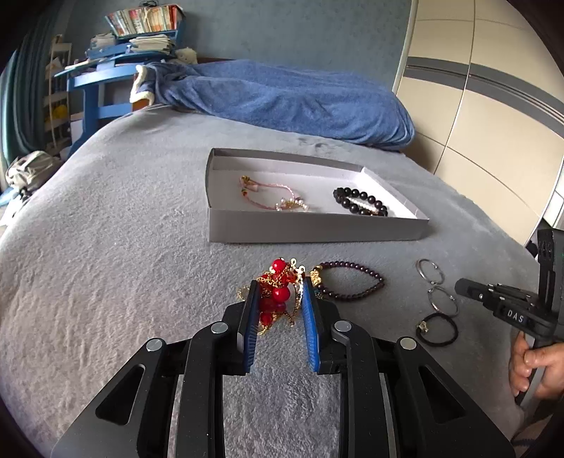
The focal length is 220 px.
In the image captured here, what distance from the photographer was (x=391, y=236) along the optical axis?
250mm

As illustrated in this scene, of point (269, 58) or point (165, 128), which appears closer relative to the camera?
point (165, 128)

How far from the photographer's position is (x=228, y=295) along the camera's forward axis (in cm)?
15.3

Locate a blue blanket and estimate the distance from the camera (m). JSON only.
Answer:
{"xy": [282, 99], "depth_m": 0.812}

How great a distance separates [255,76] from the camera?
89.8cm

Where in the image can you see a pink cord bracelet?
[271,197]

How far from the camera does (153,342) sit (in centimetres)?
6.1

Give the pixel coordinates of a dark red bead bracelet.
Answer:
(353, 282)

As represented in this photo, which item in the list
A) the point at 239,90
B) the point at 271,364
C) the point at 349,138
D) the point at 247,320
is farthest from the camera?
the point at 349,138

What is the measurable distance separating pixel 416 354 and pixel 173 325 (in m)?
0.136

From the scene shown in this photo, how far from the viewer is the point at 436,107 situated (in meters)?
1.169

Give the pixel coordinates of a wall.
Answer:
(352, 41)

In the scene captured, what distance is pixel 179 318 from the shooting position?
0.127 meters

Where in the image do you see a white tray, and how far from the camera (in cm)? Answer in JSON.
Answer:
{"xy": [317, 229], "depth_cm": 20.8}

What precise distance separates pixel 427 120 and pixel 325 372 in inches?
76.47

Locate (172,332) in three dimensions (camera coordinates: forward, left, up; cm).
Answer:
(11.7, 7.1, -6.4)

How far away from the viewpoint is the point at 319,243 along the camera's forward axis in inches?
8.81

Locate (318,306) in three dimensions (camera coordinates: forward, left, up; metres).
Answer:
(0.091, -0.016, -0.033)

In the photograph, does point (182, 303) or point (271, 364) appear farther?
point (182, 303)

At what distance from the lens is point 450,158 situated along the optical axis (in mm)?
1140

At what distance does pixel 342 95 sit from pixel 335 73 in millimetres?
308

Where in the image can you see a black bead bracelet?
(360, 201)

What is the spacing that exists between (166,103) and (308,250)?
88.1 cm
